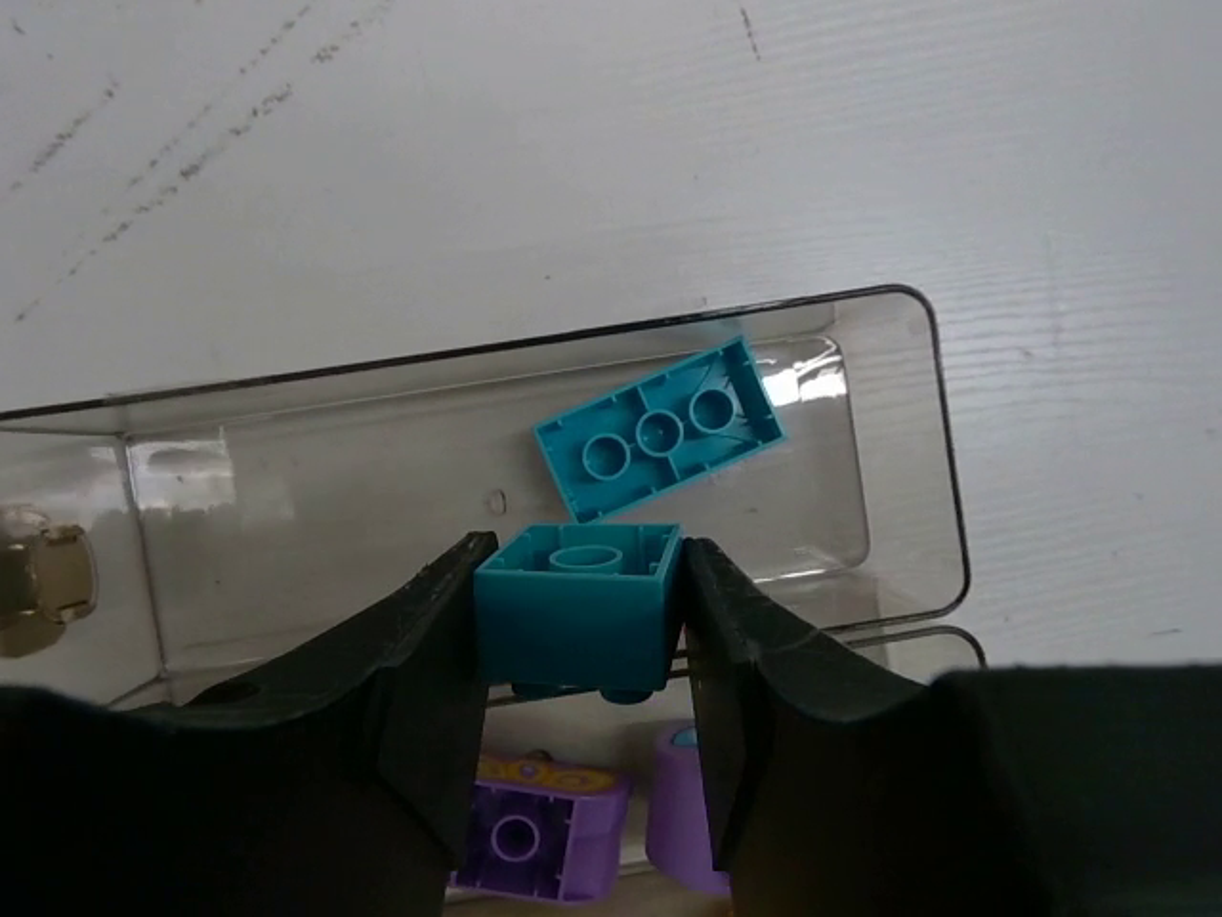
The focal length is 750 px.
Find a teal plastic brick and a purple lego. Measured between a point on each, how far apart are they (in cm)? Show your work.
Teal plastic brick: at (694, 419), depth: about 20.5 cm
Purple lego: at (545, 830), depth: about 20.5 cm
Difference in the image plane: about 12.0 cm
Depth difference = 20.5 - 20.5 = 0.0 cm
Straight-line distance = sqrt(difference in the image plane^2 + depth difference^2) = sqrt(12.0^2 + 0.0^2) = 12.0 cm
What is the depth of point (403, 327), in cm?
22.6
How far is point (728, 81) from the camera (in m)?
0.228
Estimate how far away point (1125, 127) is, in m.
0.232
